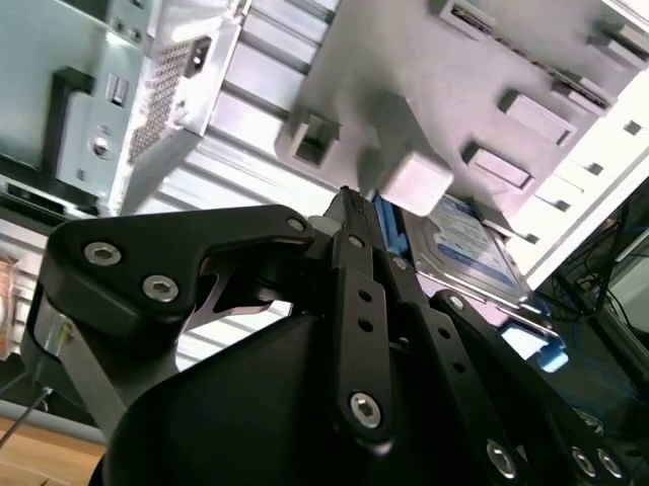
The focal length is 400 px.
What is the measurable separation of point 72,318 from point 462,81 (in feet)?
0.99

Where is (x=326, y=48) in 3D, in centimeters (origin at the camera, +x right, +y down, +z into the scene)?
(0.2, -14.0, 29.2)

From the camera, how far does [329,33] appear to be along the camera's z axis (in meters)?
0.29

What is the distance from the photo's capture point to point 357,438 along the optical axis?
0.06m

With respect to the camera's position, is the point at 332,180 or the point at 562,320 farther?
the point at 562,320

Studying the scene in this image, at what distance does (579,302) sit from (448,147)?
1004 mm

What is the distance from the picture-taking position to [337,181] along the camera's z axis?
0.35m

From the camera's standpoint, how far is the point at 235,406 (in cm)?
6.5

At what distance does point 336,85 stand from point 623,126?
233 mm

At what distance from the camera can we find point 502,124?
0.31 meters

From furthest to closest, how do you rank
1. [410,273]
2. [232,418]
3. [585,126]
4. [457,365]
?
[585,126], [410,273], [457,365], [232,418]

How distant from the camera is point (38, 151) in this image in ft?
0.59

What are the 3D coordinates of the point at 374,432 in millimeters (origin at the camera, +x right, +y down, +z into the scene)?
(8, 30, 63)

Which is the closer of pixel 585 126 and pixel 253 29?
pixel 253 29

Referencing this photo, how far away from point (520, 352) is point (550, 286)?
4.017 ft

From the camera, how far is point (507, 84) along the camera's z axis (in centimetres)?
29.7

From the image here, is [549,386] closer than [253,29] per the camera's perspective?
Yes

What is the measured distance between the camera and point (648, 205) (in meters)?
1.18

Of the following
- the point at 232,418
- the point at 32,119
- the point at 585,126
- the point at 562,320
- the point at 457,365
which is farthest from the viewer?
the point at 562,320

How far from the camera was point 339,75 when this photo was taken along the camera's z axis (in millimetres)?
302

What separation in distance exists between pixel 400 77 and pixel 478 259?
0.484ft

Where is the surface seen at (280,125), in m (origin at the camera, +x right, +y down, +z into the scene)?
(-0.035, -0.094, 0.329)

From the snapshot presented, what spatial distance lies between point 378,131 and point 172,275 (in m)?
0.25
